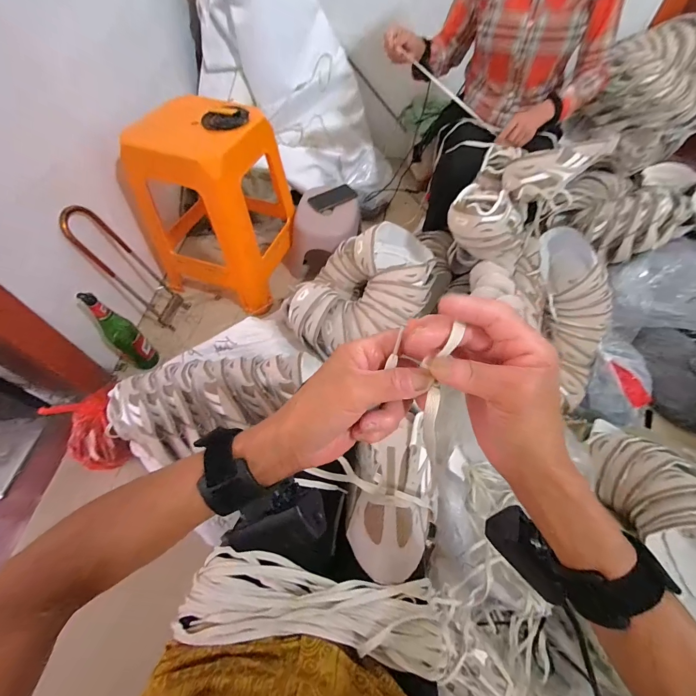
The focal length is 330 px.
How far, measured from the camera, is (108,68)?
2.989 ft

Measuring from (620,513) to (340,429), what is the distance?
2.532 feet

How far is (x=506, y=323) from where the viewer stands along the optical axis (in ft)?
0.634

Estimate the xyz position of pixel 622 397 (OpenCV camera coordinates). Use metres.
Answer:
(0.703, 0.127, 0.847)

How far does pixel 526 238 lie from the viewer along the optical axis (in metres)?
0.895

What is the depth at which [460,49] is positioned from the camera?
3.138 ft

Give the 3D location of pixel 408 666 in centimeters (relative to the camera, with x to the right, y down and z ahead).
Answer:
(6.4, 33.7, 35.0)

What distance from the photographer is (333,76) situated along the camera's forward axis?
1216 millimetres

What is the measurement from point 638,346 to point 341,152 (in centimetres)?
123.0

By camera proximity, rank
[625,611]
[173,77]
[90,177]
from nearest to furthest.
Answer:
[625,611], [90,177], [173,77]

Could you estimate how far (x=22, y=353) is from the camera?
83.2 centimetres

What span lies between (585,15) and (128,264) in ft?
4.317

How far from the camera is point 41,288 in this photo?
873 mm

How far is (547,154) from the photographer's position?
0.726m

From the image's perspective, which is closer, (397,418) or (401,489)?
(397,418)

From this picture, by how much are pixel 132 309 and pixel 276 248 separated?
48.5cm

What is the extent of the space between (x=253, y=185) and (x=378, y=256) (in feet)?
1.869

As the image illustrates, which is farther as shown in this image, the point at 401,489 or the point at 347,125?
the point at 347,125

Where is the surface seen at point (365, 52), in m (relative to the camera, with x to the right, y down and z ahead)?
(0.067, -1.145, 1.281)

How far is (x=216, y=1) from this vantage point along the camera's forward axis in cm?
107.4

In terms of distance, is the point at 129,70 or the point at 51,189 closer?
the point at 51,189

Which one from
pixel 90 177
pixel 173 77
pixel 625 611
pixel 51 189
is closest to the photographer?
pixel 625 611

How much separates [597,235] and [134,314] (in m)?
1.467
